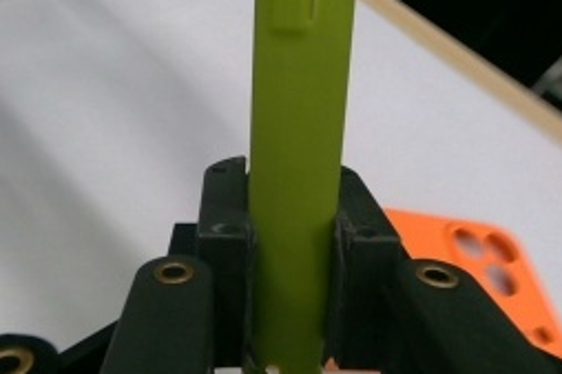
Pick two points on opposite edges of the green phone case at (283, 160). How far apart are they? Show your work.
Physical size ≈ 1.4 cm
Edge pixels: (251, 159), (339, 162)
Size in pixels = √((339 − 251)² + (162 − 159)²) = 88 px
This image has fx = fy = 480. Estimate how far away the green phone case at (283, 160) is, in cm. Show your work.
Distance from the camera = focal length × physical size ÷ size in pixels = 480 × 1.4 ÷ 88 = 7.6 cm
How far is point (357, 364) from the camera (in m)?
0.076
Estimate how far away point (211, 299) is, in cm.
6.3
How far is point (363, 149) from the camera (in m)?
0.271
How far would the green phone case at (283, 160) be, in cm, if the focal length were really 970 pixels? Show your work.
Distance from the camera = focal length × physical size ÷ size in pixels = 970 × 1.4 ÷ 88 = 15.4 cm
